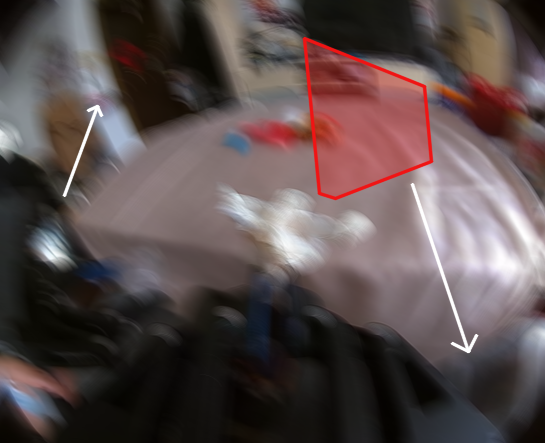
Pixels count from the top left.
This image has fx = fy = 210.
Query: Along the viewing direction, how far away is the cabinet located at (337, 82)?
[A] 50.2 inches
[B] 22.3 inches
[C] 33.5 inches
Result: [A]
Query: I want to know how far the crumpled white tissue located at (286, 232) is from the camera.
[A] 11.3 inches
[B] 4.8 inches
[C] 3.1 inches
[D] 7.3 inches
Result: [B]
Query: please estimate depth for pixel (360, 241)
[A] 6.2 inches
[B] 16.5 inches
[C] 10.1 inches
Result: [A]
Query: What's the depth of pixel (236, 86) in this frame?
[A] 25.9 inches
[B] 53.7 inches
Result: [B]
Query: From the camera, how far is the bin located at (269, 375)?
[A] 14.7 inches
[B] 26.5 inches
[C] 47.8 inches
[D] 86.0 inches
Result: [A]
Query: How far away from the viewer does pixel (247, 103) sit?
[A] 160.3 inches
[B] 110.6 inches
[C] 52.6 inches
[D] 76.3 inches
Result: [C]
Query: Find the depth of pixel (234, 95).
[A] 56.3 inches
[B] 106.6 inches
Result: [A]
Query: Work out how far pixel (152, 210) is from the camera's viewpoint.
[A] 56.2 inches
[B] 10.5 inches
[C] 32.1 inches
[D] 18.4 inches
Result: [B]
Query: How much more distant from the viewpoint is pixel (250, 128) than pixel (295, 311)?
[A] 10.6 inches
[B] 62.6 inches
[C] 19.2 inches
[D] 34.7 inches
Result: [A]
